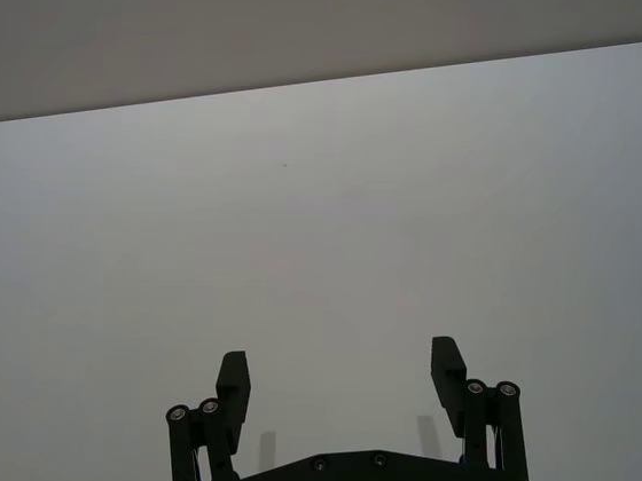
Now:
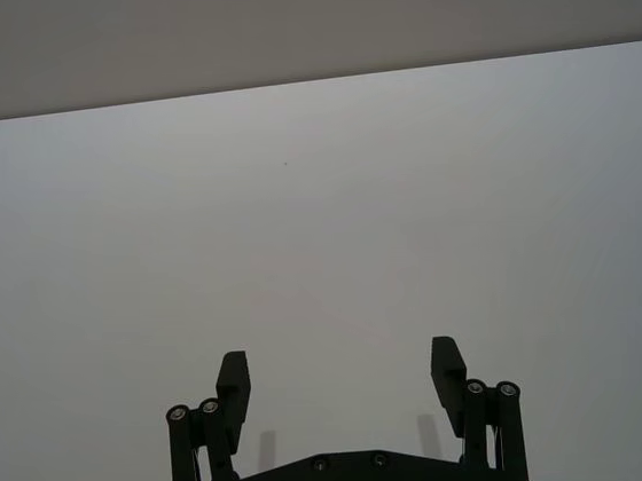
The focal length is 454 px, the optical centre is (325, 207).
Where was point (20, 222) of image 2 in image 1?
[18, 223]
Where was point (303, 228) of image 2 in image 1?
[302, 229]
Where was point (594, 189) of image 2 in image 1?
[593, 189]
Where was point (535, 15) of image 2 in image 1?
[534, 16]
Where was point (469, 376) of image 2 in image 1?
[469, 376]
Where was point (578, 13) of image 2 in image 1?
[577, 14]
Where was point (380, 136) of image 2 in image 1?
[379, 137]
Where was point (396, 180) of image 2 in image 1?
[395, 181]
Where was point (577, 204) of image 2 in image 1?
[576, 204]
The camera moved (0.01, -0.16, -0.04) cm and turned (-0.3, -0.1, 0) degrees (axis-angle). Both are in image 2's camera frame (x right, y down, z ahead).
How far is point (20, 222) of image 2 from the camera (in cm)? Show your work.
In image 1: (18, 223)
Lens distortion: small
With the camera's turn undone = (18, 223) rotated by (0.3, 0.1, 0) degrees = (19, 221)
Shift in x = 19 − 20 = -1 px, too small to triangulate
Depth by eye ≈ 35.8 cm
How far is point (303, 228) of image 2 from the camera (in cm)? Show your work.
In image 1: (302, 229)
Lens distortion: small
With the camera's turn undone = (302, 229) rotated by (0.3, 0.1, 0) degrees = (303, 227)
Shift in y = 227 − 228 = -1 px, too small to triangulate
Depth by eye ≈ 32.6 cm
